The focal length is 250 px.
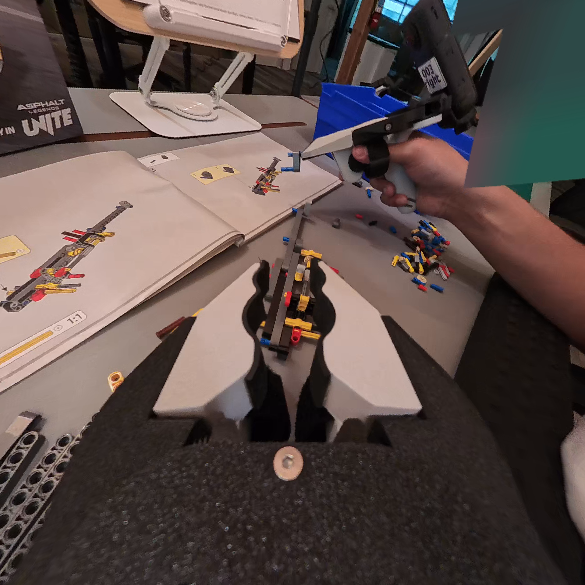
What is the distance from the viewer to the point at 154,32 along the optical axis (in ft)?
0.948

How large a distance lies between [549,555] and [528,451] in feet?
0.194

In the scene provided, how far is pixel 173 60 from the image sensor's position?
8.358 feet

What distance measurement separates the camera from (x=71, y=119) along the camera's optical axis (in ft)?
0.979

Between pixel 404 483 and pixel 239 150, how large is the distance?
46.4 cm

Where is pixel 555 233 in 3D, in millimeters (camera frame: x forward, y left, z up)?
(259, -277, 62)

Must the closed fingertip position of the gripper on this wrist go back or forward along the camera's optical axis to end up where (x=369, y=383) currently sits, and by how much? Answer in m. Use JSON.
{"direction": "back", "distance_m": 0.082}

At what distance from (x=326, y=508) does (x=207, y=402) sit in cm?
3.7

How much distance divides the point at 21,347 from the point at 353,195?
43.4cm

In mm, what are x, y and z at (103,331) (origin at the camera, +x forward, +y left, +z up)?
(178, 137, -29)

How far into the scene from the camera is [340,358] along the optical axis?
7.8cm

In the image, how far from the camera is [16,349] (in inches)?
6.15

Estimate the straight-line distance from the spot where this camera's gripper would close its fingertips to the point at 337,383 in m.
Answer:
0.093

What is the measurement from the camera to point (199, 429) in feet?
0.198

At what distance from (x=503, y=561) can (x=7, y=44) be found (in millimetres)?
447

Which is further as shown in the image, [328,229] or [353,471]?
[328,229]

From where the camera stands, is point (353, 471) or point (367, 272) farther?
point (367, 272)

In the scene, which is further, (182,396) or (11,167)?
(11,167)

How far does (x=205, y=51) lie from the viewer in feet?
10.363

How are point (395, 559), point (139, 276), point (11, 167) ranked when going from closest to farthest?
point (395, 559) < point (139, 276) < point (11, 167)

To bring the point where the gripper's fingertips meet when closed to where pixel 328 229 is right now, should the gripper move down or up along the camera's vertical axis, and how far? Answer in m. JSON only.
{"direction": "up", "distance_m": 0.071}

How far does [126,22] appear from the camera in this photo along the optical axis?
0.876 feet

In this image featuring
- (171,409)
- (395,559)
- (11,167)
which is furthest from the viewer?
(11,167)

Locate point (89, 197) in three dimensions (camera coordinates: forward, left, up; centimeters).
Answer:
(24.5, 20.3, 9.4)

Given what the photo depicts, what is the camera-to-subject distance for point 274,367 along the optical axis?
7.71 inches

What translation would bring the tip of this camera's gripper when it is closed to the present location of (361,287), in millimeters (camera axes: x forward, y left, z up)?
(129, -80, -9)

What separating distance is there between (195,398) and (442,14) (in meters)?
0.371
